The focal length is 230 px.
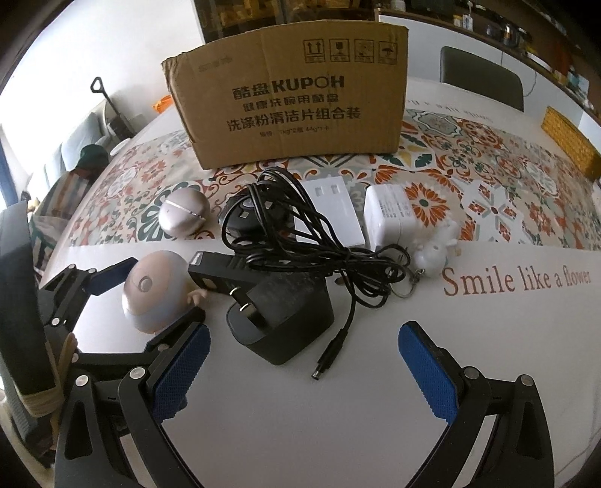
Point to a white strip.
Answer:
[332, 214]

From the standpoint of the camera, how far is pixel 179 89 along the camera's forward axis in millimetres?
155

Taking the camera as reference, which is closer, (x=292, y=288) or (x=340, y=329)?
(x=292, y=288)

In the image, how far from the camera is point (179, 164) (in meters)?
0.28

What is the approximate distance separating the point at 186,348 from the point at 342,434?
0.336ft

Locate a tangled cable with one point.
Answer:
(334, 255)

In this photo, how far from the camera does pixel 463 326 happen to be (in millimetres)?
132

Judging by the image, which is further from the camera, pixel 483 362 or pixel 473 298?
pixel 473 298

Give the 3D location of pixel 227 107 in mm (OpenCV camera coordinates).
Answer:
(-74, -146, 180)

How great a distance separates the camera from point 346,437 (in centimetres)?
10.7

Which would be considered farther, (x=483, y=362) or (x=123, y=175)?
(x=123, y=175)

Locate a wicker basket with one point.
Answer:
(571, 141)

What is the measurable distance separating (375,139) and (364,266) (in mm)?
161

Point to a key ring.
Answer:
[434,253]

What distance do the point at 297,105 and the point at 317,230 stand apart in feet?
0.47

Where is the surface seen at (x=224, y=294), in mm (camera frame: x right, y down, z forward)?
(-58, 26, 162)

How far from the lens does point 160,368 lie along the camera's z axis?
0.222 ft

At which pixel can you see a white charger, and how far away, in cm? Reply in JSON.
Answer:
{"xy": [391, 216], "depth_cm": 13.2}

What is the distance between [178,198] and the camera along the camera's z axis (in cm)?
19.2

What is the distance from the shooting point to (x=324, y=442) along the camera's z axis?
4.22 inches

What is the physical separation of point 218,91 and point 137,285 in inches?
7.22

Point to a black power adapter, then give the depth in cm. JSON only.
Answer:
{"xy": [282, 319], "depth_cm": 10.5}

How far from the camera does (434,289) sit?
0.490 ft
